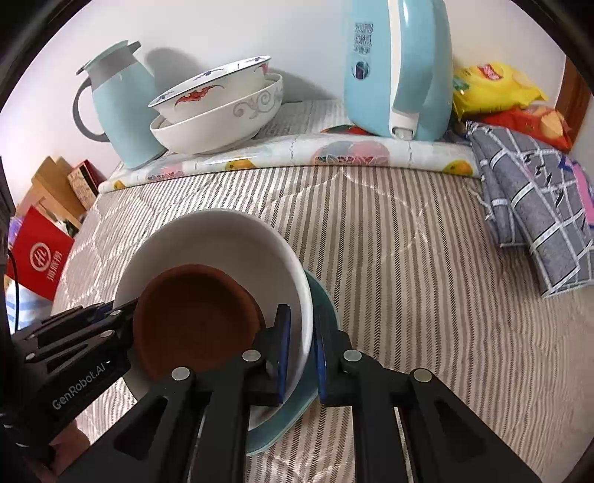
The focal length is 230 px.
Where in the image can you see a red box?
(40,256)

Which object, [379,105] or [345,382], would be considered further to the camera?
[379,105]

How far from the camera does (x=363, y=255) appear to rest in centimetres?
18.1

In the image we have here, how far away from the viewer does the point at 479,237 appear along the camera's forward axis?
0.561 ft

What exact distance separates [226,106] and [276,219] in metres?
0.132

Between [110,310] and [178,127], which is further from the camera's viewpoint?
[178,127]

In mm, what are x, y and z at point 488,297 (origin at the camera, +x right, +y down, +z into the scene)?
(158, 37, 145)

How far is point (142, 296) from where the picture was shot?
103 mm

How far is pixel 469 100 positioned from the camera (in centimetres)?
19.0

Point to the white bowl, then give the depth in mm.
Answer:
(222, 242), 135 mm

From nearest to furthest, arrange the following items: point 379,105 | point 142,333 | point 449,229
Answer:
point 142,333
point 449,229
point 379,105

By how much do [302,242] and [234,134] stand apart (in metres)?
0.153

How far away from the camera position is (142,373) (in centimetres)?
9.0

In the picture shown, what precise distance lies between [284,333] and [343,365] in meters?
0.029

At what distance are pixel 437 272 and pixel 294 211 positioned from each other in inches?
5.48

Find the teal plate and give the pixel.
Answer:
[323,297]

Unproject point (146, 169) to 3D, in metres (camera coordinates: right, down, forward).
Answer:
(-0.234, -0.127, 0.270)

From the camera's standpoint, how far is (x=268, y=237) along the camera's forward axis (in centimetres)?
11.6

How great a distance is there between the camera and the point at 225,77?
178 mm

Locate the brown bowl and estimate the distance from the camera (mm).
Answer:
(196, 319), 115 mm

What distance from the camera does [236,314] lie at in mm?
114
